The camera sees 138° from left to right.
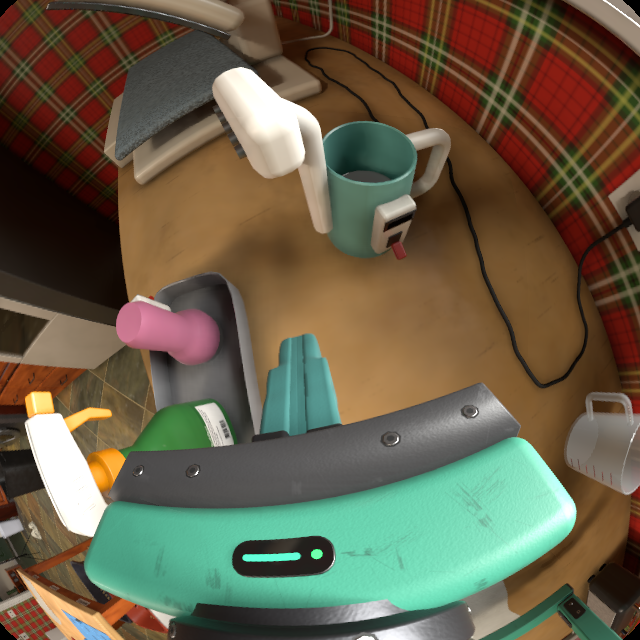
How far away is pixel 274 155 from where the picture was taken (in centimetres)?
10.9

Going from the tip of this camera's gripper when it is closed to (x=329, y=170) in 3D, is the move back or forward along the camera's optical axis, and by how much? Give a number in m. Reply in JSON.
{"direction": "forward", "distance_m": 0.037}

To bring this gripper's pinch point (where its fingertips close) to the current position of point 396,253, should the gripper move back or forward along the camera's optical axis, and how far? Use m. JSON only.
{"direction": "forward", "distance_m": 0.102}

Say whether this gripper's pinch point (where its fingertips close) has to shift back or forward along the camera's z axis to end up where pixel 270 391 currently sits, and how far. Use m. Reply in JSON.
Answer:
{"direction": "back", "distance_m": 0.047}

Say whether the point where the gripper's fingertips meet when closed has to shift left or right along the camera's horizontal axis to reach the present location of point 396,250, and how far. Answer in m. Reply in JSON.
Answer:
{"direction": "right", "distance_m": 0.087}

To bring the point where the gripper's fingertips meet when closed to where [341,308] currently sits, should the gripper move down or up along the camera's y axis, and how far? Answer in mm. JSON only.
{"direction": "up", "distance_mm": 31}

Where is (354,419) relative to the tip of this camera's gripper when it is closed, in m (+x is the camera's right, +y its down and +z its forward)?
(0.049, 0.092, 0.126)

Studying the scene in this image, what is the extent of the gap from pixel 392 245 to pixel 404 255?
0.053 feet

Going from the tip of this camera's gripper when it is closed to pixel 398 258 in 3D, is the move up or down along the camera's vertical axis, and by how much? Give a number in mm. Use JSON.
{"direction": "up", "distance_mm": 79}

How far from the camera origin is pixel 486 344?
0.898ft

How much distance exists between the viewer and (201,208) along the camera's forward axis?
351 mm

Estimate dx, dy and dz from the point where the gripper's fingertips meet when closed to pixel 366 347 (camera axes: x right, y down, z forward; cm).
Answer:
(6.2, 1.3, 13.9)

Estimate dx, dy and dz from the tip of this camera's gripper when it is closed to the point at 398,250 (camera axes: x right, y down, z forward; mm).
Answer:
(89, -87, 101)

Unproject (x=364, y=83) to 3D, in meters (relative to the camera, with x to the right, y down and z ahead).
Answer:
(0.088, -0.469, 0.374)

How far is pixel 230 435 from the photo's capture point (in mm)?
267

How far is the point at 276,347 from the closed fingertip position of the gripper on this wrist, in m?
0.16

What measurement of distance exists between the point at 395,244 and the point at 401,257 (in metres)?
0.01

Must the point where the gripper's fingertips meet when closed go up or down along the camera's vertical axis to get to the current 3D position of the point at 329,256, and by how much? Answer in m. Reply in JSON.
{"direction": "up", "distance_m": 0.094}

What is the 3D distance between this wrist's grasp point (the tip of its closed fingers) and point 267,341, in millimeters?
161
